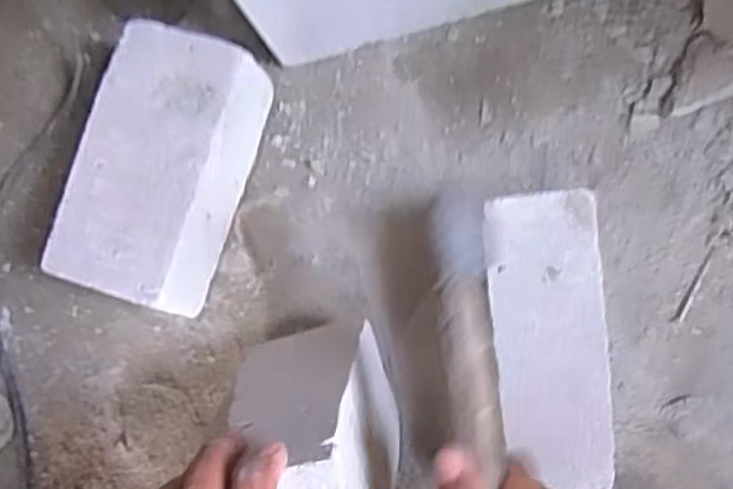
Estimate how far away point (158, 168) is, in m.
0.540
